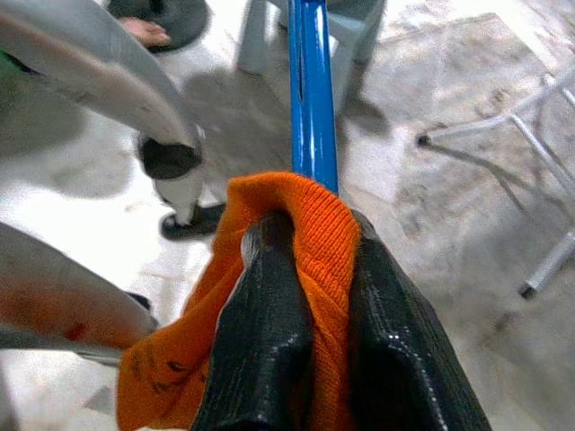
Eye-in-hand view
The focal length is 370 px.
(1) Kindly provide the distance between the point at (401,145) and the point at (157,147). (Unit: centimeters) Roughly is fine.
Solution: about 74 cm
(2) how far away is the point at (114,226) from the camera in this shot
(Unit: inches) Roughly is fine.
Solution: about 34 in
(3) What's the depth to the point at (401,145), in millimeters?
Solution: about 1045 mm
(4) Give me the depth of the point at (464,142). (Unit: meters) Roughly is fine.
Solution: about 1.08 m
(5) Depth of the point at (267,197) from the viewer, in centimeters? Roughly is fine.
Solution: about 8 cm
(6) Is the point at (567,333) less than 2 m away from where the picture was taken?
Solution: yes
